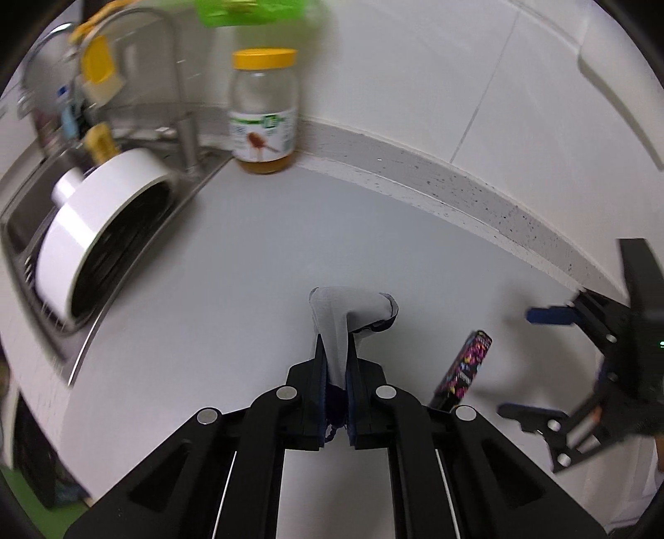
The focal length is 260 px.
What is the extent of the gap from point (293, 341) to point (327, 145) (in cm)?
28.6

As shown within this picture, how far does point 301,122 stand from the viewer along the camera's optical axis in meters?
0.323

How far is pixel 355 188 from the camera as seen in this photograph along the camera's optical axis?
33.9cm

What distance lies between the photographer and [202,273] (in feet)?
0.775

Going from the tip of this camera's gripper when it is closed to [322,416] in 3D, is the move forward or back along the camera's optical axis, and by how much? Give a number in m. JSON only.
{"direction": "back", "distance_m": 0.057}

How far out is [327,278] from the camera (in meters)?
0.257

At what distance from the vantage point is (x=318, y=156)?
36.3 cm

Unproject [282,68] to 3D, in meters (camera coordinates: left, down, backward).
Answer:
(0.059, -0.237, -0.206)

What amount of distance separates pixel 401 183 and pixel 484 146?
0.457ft

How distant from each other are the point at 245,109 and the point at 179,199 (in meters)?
0.144

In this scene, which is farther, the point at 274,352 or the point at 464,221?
the point at 464,221

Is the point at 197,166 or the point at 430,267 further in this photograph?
the point at 197,166

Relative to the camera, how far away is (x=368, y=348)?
8.92 inches

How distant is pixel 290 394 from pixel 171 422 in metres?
0.172

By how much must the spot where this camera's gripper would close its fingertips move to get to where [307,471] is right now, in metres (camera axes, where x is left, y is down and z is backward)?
(0.022, 0.119, -0.032)

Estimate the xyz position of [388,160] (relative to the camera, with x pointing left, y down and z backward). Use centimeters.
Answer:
(-7.6, -17.3, -33.4)

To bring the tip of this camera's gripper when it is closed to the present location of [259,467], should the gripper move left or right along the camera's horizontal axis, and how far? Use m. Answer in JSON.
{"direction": "left", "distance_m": 0.018}

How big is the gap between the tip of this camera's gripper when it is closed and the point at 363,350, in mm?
102

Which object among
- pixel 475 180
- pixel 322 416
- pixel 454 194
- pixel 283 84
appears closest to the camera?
pixel 322 416

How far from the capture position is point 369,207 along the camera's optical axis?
32.2cm

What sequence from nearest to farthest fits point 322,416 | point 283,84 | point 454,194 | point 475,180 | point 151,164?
point 322,416 < point 151,164 < point 283,84 < point 475,180 < point 454,194

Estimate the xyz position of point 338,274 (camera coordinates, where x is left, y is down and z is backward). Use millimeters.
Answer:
(-3, -6, -262)

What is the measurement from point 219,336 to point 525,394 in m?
0.343

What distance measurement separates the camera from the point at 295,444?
67 millimetres

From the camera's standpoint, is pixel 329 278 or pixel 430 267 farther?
pixel 430 267

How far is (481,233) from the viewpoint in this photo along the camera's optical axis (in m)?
0.341

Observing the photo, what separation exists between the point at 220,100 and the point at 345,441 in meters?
0.504
